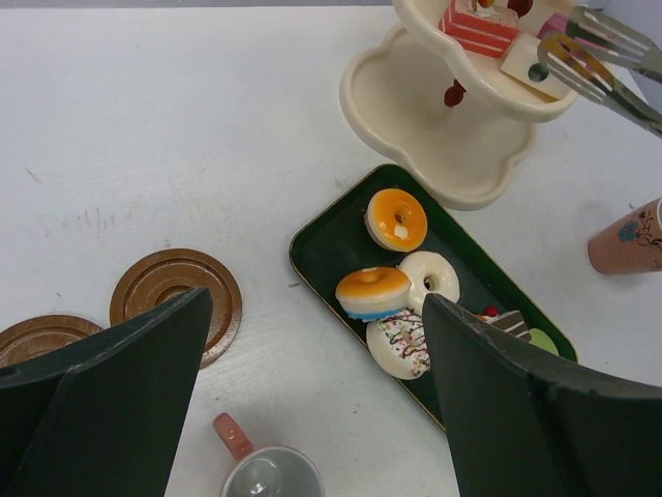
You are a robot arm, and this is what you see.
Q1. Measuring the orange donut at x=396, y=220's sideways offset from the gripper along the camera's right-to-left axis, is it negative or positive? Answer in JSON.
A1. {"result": "negative"}

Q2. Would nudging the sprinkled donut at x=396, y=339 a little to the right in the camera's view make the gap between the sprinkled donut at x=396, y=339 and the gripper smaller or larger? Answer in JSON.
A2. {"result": "larger"}

